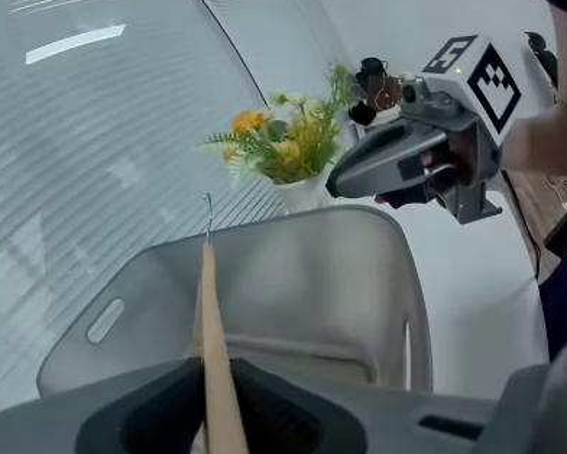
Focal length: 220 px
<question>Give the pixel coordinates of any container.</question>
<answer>(333, 281)</answer>
